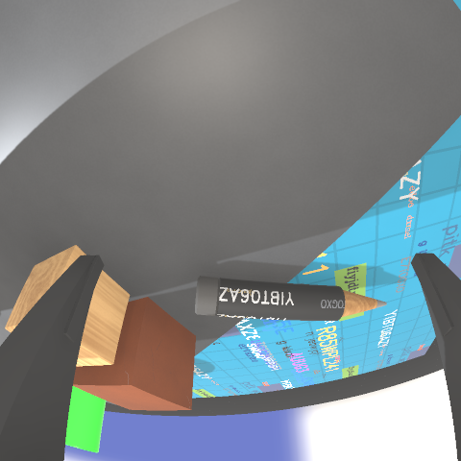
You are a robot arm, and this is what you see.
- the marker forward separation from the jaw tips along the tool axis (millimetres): 13
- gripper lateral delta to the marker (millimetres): right by 9
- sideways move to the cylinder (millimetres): left by 150
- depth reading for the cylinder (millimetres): 181
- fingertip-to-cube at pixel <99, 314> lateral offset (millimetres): left by 75
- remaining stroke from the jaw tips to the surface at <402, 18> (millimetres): 26
